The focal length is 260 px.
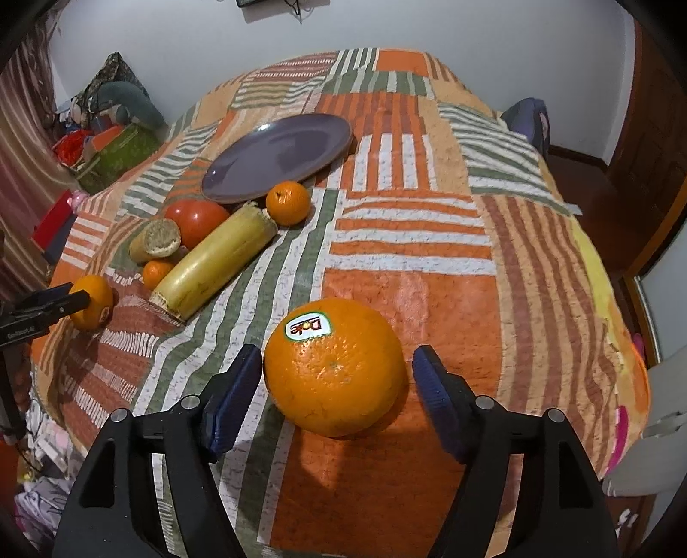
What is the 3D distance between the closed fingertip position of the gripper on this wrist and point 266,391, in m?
0.04

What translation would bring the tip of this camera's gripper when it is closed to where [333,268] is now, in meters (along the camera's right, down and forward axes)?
(-0.003, -0.047, 0.044)

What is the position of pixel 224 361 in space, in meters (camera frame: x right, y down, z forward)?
(-0.069, 0.048, 0.150)

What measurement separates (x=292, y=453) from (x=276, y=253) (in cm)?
13.7

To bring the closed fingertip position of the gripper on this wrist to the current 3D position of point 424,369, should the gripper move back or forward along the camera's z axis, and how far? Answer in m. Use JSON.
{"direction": "back", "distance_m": 0.032}

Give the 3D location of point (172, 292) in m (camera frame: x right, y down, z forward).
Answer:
(-0.115, 0.005, 0.161)

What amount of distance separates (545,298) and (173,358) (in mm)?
245

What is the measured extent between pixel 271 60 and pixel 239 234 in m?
1.34

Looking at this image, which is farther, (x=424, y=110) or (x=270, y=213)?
(x=424, y=110)

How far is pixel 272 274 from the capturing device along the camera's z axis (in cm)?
18.0

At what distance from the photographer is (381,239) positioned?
18.3cm

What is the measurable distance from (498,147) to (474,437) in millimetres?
316

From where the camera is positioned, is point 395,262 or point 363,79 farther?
point 363,79

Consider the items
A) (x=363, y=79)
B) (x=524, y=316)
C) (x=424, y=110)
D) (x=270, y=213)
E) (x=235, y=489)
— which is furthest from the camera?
(x=363, y=79)

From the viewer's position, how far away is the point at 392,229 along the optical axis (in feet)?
0.61

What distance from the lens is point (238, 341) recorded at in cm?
15.7

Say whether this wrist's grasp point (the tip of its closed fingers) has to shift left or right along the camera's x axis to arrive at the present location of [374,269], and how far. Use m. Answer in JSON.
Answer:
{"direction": "right", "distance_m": 0.023}

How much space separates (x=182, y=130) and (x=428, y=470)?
72.6 centimetres

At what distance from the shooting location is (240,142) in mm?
324

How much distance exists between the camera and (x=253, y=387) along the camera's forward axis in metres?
0.10

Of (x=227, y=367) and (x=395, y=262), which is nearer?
(x=227, y=367)

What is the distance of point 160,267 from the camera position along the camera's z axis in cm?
18.5

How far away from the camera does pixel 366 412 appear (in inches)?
3.85

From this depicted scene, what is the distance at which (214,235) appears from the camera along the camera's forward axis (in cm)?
18.2

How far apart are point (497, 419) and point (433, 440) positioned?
0.208 feet

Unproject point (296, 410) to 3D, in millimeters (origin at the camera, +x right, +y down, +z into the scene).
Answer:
(-16, 51, 99)

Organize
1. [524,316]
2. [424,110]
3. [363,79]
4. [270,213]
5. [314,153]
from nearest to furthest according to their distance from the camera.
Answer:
1. [524,316]
2. [270,213]
3. [314,153]
4. [424,110]
5. [363,79]
